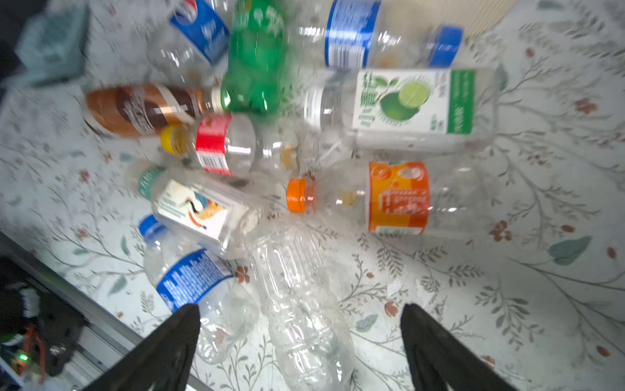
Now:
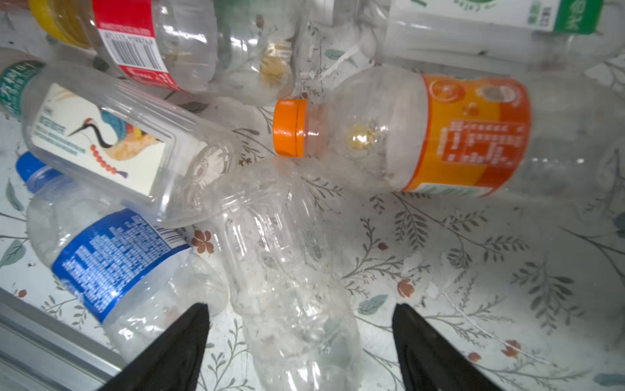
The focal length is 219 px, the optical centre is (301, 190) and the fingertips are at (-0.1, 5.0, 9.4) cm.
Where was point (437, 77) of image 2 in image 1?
[378, 164]
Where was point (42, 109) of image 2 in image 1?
[164, 193]
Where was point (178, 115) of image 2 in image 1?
[234, 193]
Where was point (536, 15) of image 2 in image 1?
[435, 125]
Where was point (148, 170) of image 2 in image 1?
[218, 224]
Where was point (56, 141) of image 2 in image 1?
[170, 210]
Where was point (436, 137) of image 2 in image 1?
[376, 199]
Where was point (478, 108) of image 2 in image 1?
[398, 182]
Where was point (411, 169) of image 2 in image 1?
[367, 218]
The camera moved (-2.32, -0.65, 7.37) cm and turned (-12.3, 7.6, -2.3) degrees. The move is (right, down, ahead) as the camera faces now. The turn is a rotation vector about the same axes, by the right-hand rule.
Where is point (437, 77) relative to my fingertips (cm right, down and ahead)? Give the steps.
Same point in image 1: (378, 164)
Lens distortion: small
Corrected for the turn = (378, 164) rotated by (12.3, -7.6, 2.3) degrees = (351, 119)
Parallax in x = 351 - 437 = -86 px
Pixels from centre = 351 - 301 = 50 px
Depth = (focal length * move right - pixels from centre * move ahead) / parallax = (219 * (-2.32) - 50 * 7.37) / (-86) = (-508.08 - 368.5) / (-86) = -876.58 / (-86) = 10.2 cm
Right of the camera ~ 6.4 cm
Down from the camera ~ -4.9 cm
Offset = (right, down, depth) - fingertips = (6.4, -4.9, 10.2) - (-0.1, 5.0, 9.4) = (6.5, -9.9, 0.8) cm
Would closing now pinch that exact spot? no
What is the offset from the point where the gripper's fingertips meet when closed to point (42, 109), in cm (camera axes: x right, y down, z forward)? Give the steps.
Same point in image 1: (164, 193)
Lens distortion: small
Corrected for the turn = (164, 193) rotated by (12.3, -7.6, 2.3) degrees = (116, 136)
Parallax in x = 116 - 42 = 74 px
Pixels from centre = 116 - 301 = -185 px
Depth = (focal length * move right - pixels from centre * move ahead) / parallax = (219 * (-2.32) - (-185) * 7.37) / 74 = (-508.08 - (-1363.45)) / 74 = 855.37 / 74 = 11.6 cm
Right of the camera ~ -13.7 cm
Down from the camera ~ -4.0 cm
Offset = (right, down, depth) - fingertips = (-13.7, -4.0, 11.6) - (-0.1, 5.0, 9.4) = (-13.6, -9.0, 2.2) cm
Would closing now pinch that exact spot? no
